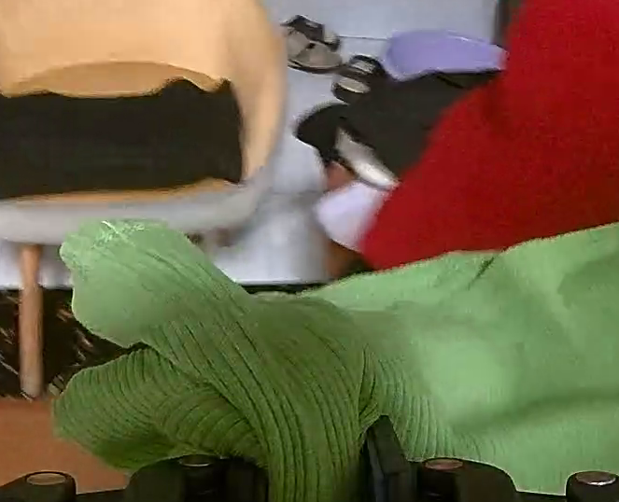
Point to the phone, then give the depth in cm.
I can't answer that: there isn't a phone in the photo.
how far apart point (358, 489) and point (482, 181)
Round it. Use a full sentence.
The real-world distance between point (358, 489) and point (482, 181) is approximately 47 cm.
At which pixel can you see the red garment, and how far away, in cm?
(589, 117), 52 cm
